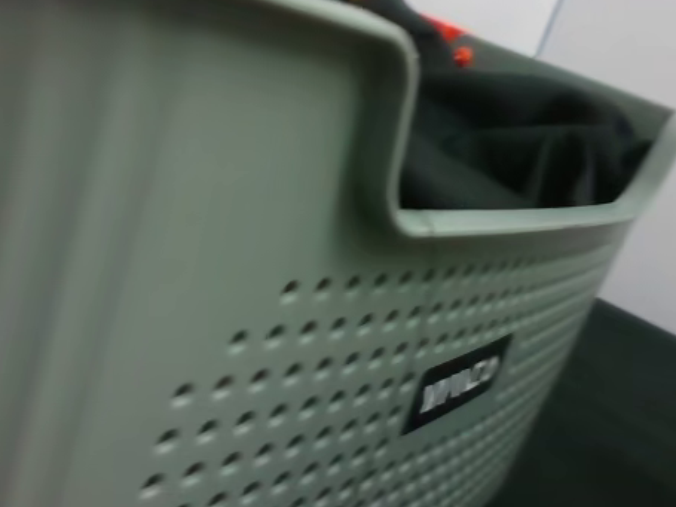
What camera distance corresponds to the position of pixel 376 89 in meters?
0.16

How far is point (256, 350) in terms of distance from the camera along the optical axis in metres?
0.17

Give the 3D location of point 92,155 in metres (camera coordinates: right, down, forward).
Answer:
(-0.034, -0.014, 0.127)

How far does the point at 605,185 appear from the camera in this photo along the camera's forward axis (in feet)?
1.03

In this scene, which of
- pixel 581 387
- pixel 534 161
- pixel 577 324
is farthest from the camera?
pixel 581 387

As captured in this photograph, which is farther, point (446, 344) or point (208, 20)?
point (446, 344)

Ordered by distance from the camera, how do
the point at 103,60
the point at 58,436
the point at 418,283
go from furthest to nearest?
the point at 418,283
the point at 58,436
the point at 103,60

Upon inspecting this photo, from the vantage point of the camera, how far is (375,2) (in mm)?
399

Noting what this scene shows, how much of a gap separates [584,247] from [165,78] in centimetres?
20.0

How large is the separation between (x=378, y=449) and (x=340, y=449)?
0.069ft

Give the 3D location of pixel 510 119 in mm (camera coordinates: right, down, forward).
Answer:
(62, -48, 329)

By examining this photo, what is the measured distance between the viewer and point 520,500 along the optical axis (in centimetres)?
39.7

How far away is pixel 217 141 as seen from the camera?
0.14 metres

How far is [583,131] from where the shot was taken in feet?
1.01

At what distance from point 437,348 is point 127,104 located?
0.424ft

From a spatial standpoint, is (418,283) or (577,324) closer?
(418,283)

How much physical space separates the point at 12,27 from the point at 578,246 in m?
0.21

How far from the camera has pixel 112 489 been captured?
161 mm

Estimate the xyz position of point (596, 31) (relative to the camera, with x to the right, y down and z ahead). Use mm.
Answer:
(235, -202, 838)

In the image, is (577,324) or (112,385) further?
(577,324)

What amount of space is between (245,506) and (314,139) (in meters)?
0.09

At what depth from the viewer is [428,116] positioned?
0.33m

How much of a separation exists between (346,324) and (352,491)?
0.200ft
